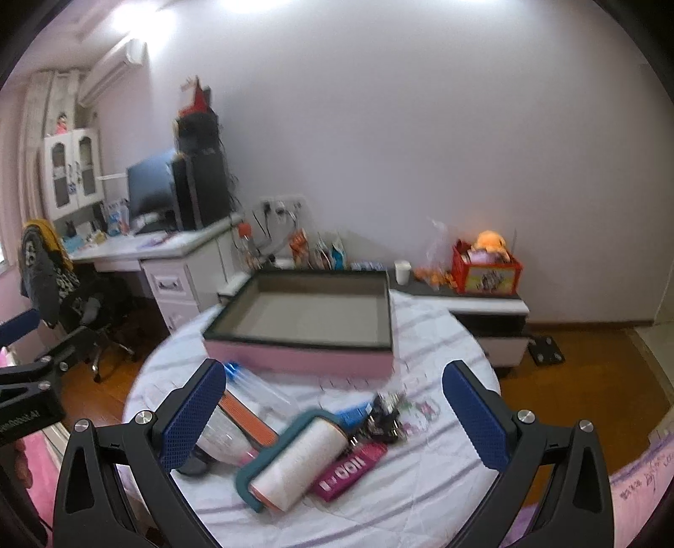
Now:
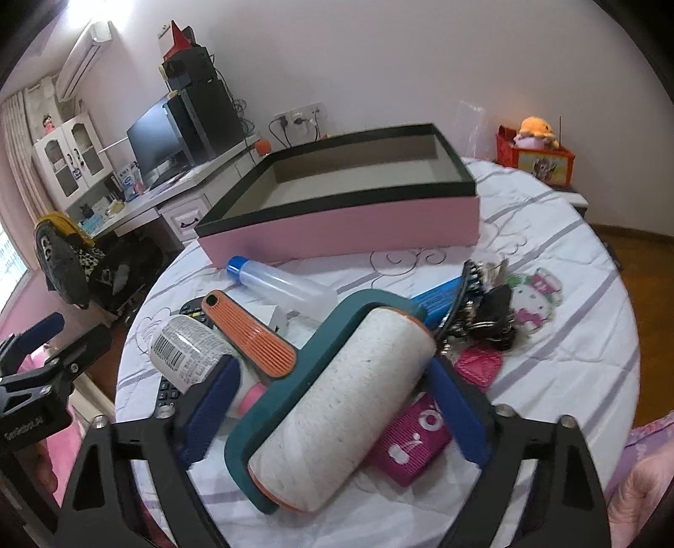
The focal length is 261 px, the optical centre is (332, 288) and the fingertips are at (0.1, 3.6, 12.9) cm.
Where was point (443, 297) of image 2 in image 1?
[358, 412]
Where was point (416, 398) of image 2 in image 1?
[335, 463]
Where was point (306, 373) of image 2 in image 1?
[282, 446]
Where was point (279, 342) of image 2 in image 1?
[266, 427]
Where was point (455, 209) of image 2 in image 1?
[377, 359]
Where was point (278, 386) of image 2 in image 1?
[266, 450]
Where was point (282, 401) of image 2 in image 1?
[269, 457]
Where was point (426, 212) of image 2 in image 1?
[358, 359]
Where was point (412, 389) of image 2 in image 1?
[333, 460]
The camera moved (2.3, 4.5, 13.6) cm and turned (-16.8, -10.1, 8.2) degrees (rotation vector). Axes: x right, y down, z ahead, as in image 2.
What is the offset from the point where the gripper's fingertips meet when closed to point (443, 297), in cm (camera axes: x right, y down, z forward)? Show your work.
Match in image 1: (358, 412)
Lens distortion: small
With the camera's turn undone = (358, 412) rotated by (16.8, 10.1, -8.2) degrees = (413, 323)
Parallax in x = 413 - 443 = -30 px
Pixels from centre = 413 - 332 = 81 px
Depth = (focal length * move right - pixels from centre * move ahead) / parallax = (261 * 2.3 - 81 * 13.6) / (-30) = (600.3 - 1101.6) / (-30) = -501.3 / (-30) = 16.7 cm
Right of the camera: about 7.6 cm
Down from the camera: about 0.6 cm
From the fingertips = (right, down, depth) - fingertips = (7.6, 0.6, 16.7) - (0.1, 3.6, 12.9) = (7.5, -3.0, 3.8) cm
If I closed now, would that point be between the fingertips? no
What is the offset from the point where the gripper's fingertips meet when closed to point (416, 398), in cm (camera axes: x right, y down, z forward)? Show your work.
Match in image 1: (335, 463)
Lens distortion: too large to triangulate
Depth by eye: about 11.2 cm
Right of the camera: about 4.0 cm
Down from the camera: about 5.3 cm
From the fingertips = (right, down, depth) - fingertips = (4.0, 5.3, 11.2) - (0.1, 3.6, 12.9) = (3.9, 1.7, -1.7) cm
If I closed now, would that point be between the fingertips? maybe
